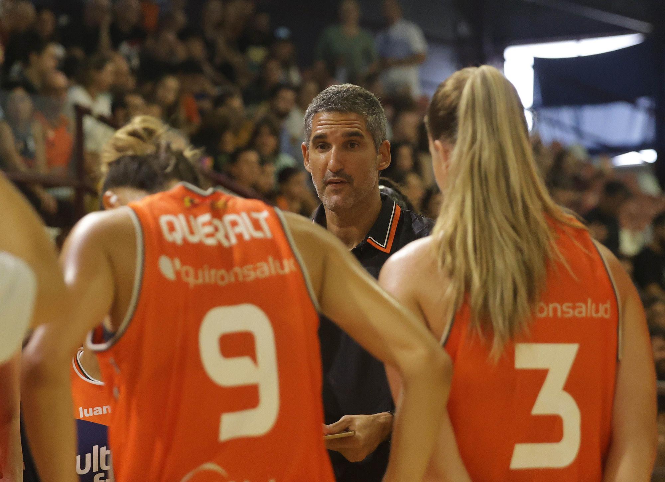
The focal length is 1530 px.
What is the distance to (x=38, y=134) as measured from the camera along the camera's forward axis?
9742 mm

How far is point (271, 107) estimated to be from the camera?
15367 mm

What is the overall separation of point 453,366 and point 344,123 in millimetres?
2191

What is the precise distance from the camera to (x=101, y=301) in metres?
2.69

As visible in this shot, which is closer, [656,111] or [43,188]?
[43,188]

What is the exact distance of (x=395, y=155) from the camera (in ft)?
45.9

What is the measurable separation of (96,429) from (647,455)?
217 centimetres

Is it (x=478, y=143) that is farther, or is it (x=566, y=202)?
(x=566, y=202)

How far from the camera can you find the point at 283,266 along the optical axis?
9.87 feet

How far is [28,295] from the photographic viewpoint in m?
2.24

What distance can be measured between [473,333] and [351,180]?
6.23 feet

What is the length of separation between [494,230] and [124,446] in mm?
966

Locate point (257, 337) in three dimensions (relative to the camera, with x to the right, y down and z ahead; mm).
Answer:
(-144, 185, 2945)

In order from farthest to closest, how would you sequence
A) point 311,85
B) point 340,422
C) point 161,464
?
point 311,85, point 340,422, point 161,464

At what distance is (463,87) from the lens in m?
3.53

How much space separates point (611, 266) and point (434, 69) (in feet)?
66.9

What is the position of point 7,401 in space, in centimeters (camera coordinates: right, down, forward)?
(-91, 45, 427)

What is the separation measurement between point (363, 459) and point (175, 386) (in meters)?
1.62

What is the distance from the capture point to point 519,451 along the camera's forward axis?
3.36 m

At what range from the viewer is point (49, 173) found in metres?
9.92

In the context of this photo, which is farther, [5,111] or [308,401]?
[5,111]

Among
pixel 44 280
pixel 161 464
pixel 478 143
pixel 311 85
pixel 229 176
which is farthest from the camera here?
pixel 311 85

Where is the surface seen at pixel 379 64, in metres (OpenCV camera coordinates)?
(0.55, -2.08, 17.98)
